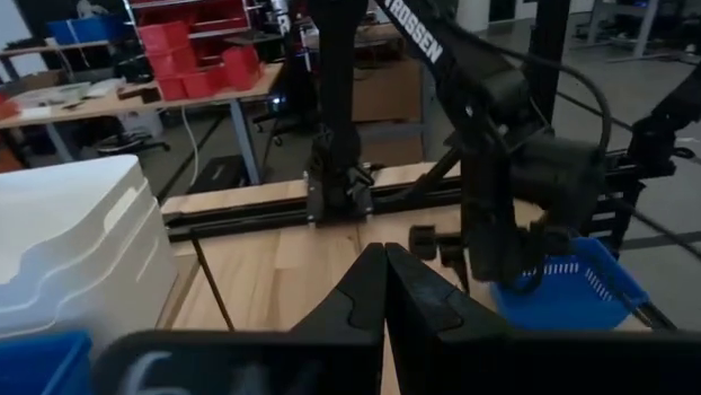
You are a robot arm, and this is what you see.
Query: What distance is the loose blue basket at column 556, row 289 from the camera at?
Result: 47.8 centimeters.
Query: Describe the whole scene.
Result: A black robot arm with white lettering stands over a wooden tabletop, with a dark gripper in the foreground. White bins are stacked on the left, and there are blue plastic containers nearby. Behind them is a workshop-like room with more tables, red bins and shelves.
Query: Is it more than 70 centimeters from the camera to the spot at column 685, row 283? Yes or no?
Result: Yes.
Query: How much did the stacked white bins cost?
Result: The photo can't show what the bins cost, so I can't tell.
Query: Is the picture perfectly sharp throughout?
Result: No, parts of it look soft and blurry.
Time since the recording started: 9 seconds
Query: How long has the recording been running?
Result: 9 seconds
